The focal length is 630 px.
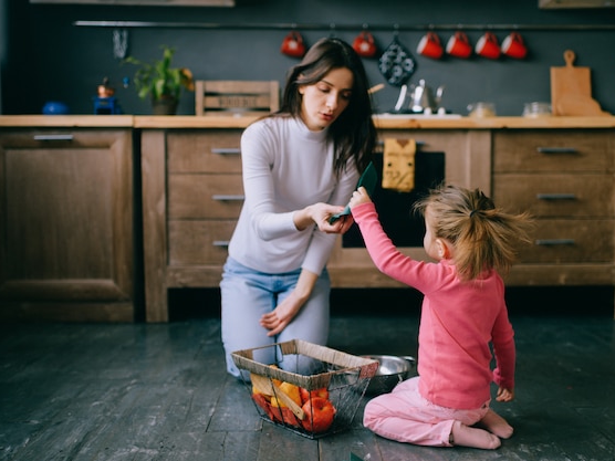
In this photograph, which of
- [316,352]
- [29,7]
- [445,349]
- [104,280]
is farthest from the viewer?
[29,7]

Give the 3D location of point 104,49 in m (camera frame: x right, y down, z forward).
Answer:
(-0.97, -0.87, 3.03)

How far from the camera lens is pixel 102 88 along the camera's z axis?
278cm

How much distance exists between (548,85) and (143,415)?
8.15ft

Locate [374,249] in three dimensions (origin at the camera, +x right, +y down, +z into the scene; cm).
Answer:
(14, 4, 128)

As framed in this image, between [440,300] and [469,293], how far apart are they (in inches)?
2.4

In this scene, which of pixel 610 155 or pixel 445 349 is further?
pixel 610 155

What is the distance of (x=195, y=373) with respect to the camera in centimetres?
189

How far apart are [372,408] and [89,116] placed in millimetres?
1678

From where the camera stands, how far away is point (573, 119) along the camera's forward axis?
2.49 m

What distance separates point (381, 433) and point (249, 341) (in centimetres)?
59

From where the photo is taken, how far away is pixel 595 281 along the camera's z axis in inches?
101

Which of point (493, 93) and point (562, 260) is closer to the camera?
point (562, 260)

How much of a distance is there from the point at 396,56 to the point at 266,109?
71 centimetres

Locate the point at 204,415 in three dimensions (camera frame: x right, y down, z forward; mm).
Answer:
(-250, 447, 1529)

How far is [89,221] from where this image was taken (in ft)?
8.20

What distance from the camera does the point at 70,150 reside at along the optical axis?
248 centimetres

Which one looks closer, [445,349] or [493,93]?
[445,349]

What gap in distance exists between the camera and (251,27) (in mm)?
3023

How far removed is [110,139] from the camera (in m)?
2.48

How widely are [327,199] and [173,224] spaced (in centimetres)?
86

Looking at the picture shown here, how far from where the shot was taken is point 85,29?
119 inches

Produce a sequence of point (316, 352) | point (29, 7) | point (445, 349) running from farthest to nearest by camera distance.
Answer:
point (29, 7)
point (316, 352)
point (445, 349)
